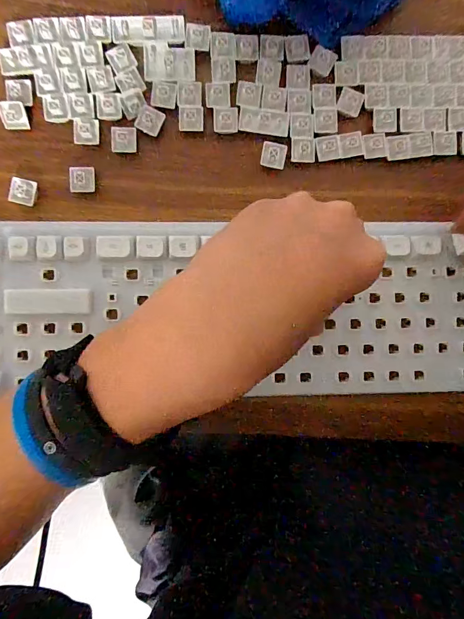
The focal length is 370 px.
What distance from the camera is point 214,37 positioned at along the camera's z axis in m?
0.27

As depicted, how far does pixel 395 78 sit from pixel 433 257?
0.445ft

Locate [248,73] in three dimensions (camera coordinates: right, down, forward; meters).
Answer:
(0.012, -0.172, 0.267)

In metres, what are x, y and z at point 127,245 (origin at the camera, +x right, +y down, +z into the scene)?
(-0.075, -0.046, 0.264)

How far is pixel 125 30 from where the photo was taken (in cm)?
26.5

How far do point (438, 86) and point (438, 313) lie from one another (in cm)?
17.0

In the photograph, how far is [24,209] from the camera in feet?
0.87

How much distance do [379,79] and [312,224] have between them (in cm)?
18.1

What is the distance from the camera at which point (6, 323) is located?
0.26 m

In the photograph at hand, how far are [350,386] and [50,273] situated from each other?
0.765 ft

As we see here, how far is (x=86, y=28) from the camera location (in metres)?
0.26

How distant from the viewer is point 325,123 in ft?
0.89

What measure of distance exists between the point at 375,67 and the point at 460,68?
0.217 feet

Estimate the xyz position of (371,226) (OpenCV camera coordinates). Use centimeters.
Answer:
(10.2, -6.1, 26.8)

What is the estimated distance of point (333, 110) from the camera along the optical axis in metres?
0.27

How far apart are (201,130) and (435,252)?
19.6 cm

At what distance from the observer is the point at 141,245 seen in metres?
0.26

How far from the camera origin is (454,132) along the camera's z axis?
0.28 meters
